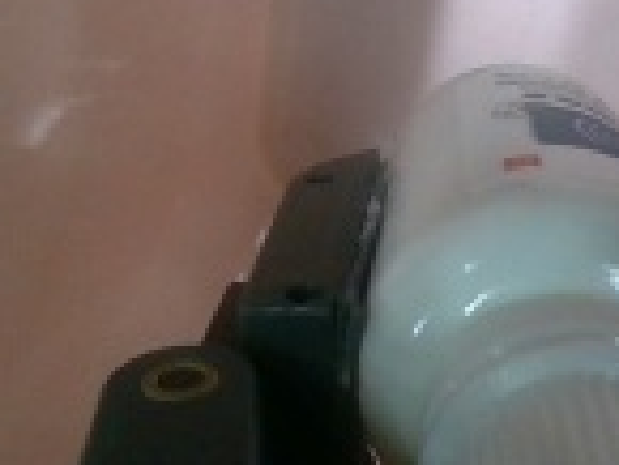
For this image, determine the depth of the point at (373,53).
18.9 cm.
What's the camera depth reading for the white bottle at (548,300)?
7.0 cm.
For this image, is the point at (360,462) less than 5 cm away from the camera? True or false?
False.
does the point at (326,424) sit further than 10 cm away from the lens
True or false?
False.
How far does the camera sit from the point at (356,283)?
8.2 cm.
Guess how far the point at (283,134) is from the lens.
20.0 cm.
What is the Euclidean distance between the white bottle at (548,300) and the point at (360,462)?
2.3 cm.
